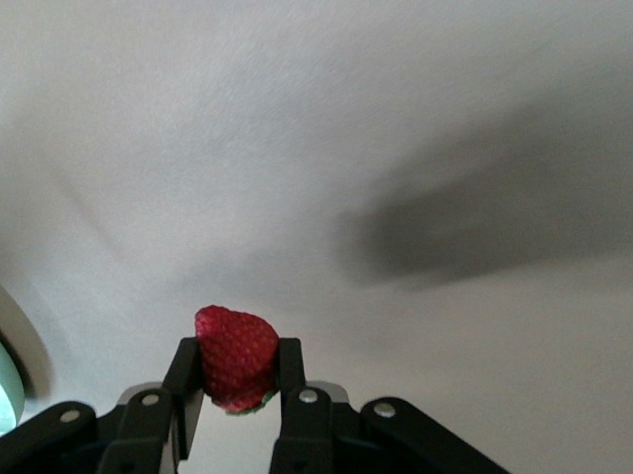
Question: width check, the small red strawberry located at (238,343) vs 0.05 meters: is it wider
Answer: no

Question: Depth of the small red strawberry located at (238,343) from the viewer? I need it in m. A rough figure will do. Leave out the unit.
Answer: 0.14

